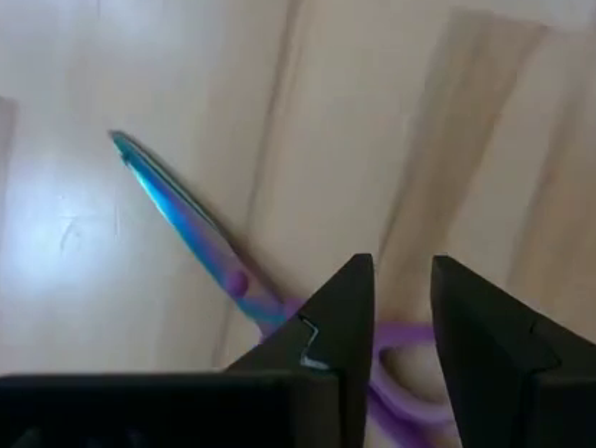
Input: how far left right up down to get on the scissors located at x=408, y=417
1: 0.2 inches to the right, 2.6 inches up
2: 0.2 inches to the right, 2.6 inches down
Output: 2: 0.2 inches to the right, 2.6 inches down
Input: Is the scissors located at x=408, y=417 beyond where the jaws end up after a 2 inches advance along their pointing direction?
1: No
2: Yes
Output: 1: No
